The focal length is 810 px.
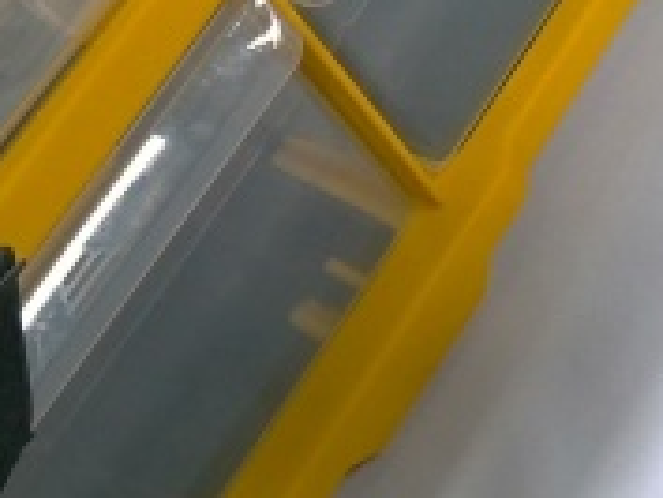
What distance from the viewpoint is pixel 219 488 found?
190mm

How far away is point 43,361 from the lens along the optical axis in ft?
0.443

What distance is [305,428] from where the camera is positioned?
0.190m

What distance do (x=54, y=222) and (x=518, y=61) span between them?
0.133 meters

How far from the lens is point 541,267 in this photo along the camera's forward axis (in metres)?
0.208

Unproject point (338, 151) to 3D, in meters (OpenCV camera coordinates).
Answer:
(0.001, -0.022, 0.179)

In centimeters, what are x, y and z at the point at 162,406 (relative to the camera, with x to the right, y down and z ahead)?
(-3.6, 3.3, 17.2)

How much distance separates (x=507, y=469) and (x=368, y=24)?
0.104 metres

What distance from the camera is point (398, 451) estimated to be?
0.666 feet

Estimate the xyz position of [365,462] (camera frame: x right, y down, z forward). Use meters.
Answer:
(0.008, 0.053, 0.203)

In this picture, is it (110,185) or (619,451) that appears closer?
(110,185)

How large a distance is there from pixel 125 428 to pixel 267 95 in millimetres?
75

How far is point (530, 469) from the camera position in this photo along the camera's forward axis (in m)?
0.184

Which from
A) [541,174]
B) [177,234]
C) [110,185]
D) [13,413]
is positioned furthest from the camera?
[541,174]

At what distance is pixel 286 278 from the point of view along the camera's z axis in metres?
0.183

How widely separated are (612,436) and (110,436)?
0.350ft

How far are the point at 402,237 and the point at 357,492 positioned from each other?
6.4 centimetres

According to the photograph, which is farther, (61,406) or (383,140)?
(383,140)

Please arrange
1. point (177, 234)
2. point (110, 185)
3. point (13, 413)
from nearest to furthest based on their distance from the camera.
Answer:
1. point (13, 413)
2. point (110, 185)
3. point (177, 234)

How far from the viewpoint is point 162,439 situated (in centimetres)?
17.5

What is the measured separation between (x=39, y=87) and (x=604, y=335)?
13.5 centimetres

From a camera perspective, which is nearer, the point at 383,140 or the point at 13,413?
the point at 13,413

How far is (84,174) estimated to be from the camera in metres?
0.135
